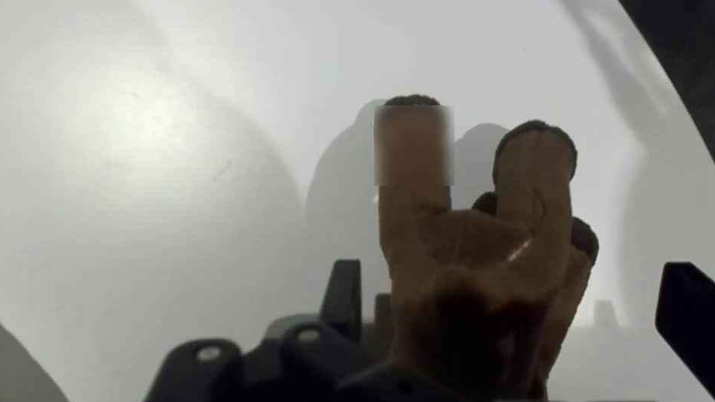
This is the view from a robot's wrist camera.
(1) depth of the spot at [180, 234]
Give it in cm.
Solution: It's roughly 22.9 cm from the lens.
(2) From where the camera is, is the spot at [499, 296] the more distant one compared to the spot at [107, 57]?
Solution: No
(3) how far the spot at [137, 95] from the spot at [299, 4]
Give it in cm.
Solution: Looks like 7.6 cm.
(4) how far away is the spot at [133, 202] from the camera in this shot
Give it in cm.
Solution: I'd estimate 22.8 cm.
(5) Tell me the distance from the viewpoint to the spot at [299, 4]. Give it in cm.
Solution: Maybe 23.9 cm.
